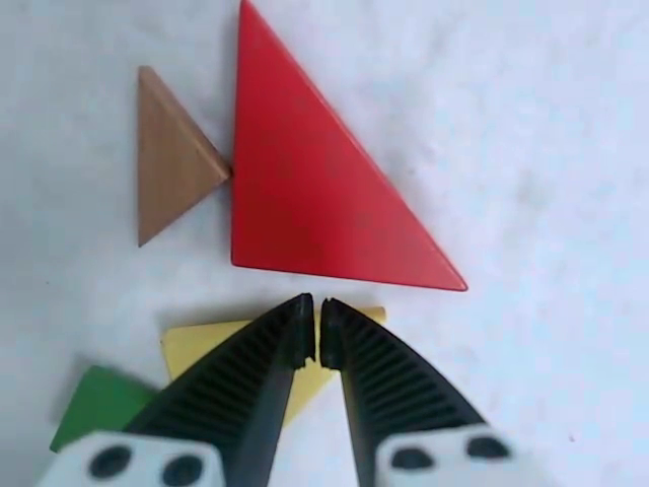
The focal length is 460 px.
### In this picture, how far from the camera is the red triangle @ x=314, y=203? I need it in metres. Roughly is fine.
0.12

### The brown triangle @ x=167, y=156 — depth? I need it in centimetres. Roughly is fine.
12

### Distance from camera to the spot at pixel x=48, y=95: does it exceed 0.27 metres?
No

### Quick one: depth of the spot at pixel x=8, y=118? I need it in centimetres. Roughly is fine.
12

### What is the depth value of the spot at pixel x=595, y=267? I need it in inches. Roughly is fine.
5

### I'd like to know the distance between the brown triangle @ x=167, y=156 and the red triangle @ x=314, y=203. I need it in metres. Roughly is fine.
0.04

